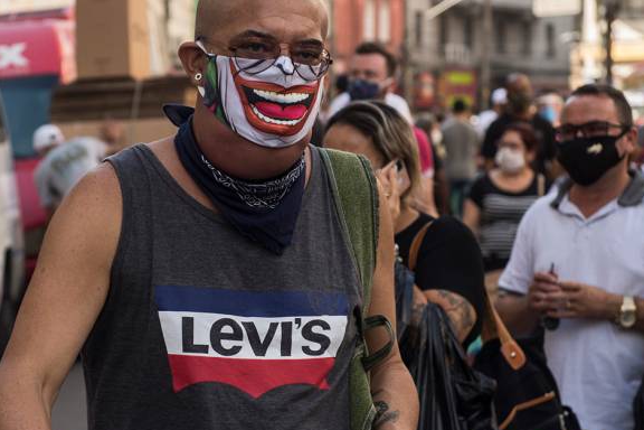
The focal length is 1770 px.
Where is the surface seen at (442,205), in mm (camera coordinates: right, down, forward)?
(703, -56, 10342)

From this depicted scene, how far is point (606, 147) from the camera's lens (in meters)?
5.59

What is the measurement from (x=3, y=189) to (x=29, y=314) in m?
10.2

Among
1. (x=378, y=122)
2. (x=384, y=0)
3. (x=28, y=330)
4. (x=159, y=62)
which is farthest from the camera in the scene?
(x=384, y=0)

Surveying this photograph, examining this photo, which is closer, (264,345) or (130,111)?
(264,345)

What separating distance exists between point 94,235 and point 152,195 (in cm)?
12

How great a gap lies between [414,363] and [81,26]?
1482 centimetres

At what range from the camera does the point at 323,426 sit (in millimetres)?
2886

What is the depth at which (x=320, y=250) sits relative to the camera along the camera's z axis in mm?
2926

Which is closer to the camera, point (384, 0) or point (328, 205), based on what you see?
point (328, 205)

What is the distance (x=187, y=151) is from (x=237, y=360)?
1.18 feet

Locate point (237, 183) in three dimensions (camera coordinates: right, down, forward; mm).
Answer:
(-137, -52, 2871)

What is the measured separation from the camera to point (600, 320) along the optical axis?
540cm

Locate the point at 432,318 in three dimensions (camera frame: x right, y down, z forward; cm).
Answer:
(27, 26, 441)

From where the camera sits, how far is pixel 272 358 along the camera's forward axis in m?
2.83

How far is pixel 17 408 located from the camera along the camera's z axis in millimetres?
2731

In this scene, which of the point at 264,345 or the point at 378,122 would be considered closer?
the point at 264,345

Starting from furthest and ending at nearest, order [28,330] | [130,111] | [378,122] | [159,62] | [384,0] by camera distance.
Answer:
1. [384,0]
2. [159,62]
3. [130,111]
4. [378,122]
5. [28,330]

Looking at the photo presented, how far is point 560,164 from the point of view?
18.4 ft

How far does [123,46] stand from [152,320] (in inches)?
626

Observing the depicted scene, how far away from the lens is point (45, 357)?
2.77m

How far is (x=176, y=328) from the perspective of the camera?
9.23ft

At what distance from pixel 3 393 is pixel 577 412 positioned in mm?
2938
